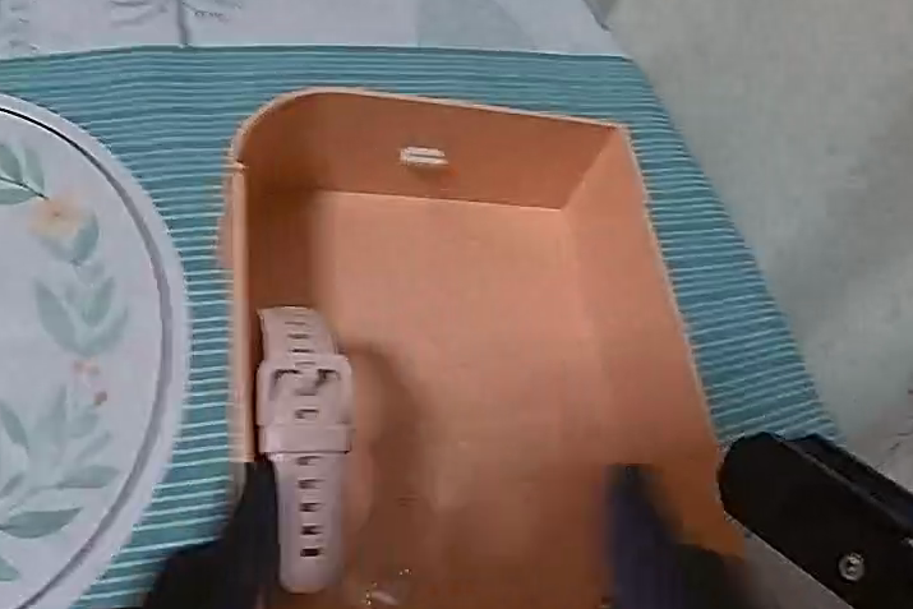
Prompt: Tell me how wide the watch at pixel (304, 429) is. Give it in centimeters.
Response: I'd estimate 2.0 cm.

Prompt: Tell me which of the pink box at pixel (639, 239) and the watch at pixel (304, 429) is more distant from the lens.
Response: The pink box is deeper.

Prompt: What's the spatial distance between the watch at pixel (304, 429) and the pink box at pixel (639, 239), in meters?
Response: About 0.134 m, straight-line.

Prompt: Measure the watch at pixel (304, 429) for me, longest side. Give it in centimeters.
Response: I'd put the watch at pixel (304, 429) at 6.6 cm.

